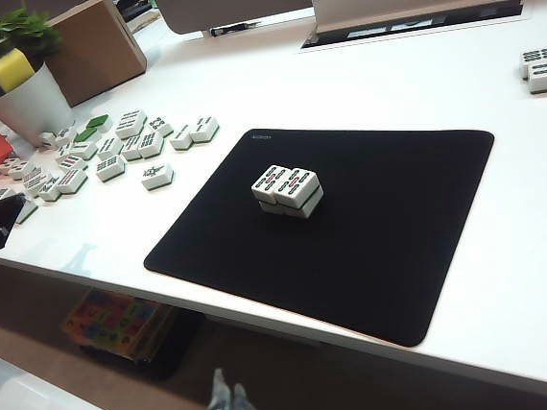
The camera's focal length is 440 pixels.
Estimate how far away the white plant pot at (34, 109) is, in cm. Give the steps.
True size ≈ 13.1 cm
Edges: (8, 126), (60, 92)
Apparent size = √((60 − 8)² + (126 − 92)²) = 62 px
Distance from the camera = focal length × true size / apparent size = 440 × 13.1 / 62 = 93.0 cm
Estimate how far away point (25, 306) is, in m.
1.907
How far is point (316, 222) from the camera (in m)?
0.507
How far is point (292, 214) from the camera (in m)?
0.520
